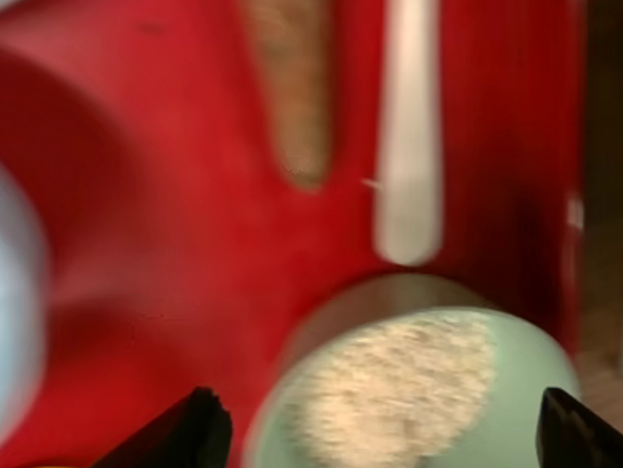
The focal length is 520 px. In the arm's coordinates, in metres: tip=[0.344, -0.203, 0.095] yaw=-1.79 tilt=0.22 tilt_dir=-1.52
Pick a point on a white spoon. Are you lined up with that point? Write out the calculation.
White spoon: pixel (409, 199)
Going straight down, the gripper lands at: (322, 216)
Offset right in the image ≈ 0.031 m
Offset up in the image ≈ 0.006 m
Image right, in the arm's axes = (cos(yaw), sin(yaw)) = (cos(-1.79), sin(-1.79)) = (-0.217, -0.976)
Image up, in the arm's axes = (-sin(yaw), cos(yaw)) = (0.976, -0.217)
Move = offset right · image right + offset up · image up = 0.031 · (-0.217, -0.976) + 0.006 · (0.976, -0.217) = (-0.001, -0.032) m
Goal = tip + move = (0.344, -0.203) + (-0.001, -0.032) = (0.343, -0.235) m
Distance to move = √((-0.001)² + (-0.032)²) = 0.032 m
Lined up (within 0.02 m)? 0.032 ≥ 0.02, so no
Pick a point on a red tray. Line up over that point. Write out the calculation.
Red tray: pixel (96, 84)
Going straight down, the gripper lands at: (322, 216)
Offset right in the image ≈ -0.066 m
Offset up in the image ≈ 0.048 m
Image right, in the arm's axes = (cos(yaw), sin(yaw)) = (cos(-1.79), sin(-1.79)) = (-0.217, -0.976)
Image up, in the arm's axes = (-sin(yaw), cos(yaw)) = (0.976, -0.217)
Move = offset right · image right + offset up · image up = -0.066 · (-0.217, -0.976) + 0.048 · (0.976, -0.217) = (0.061, 0.054) m
Goal = tip + move = (0.344, -0.203) + (0.061, 0.054) = (0.405, -0.149) m
Distance to move = √(0.061² + 0.054²) = 0.081 m
Already lined up (within 0.02 m)? 0.081 ≥ 0.02, so no
